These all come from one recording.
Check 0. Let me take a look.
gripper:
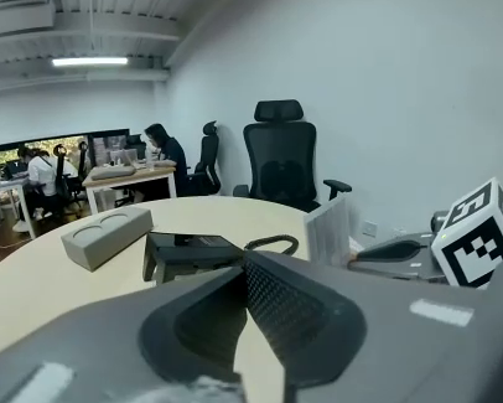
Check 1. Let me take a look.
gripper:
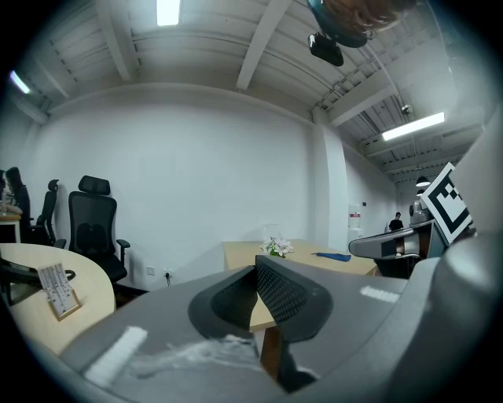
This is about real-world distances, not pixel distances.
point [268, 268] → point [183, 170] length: 1260 millimeters.
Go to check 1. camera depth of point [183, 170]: 1077 millimeters.
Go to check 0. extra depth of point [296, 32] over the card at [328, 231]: 815 millimeters.
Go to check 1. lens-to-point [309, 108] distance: 1646 millimeters.
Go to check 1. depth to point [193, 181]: 1102 millimeters.
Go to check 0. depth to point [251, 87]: 1527 millimeters.
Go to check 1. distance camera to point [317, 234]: 1478 millimeters.
